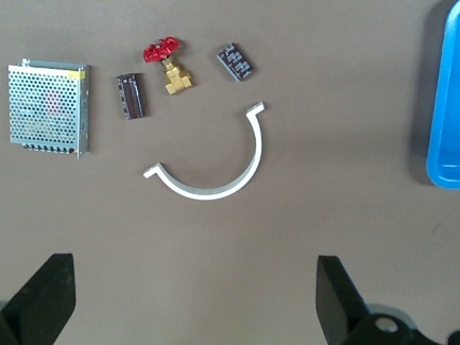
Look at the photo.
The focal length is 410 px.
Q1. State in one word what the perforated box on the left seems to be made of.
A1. Metal

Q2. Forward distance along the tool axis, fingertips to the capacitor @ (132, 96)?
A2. 416 mm.

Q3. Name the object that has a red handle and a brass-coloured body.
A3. A valve

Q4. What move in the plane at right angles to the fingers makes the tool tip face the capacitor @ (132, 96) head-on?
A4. Left: 114 mm / up: 63 mm.

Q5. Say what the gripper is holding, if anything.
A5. Nothing

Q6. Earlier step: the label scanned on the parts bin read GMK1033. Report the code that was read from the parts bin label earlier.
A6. The parts bin label read GMK1033.

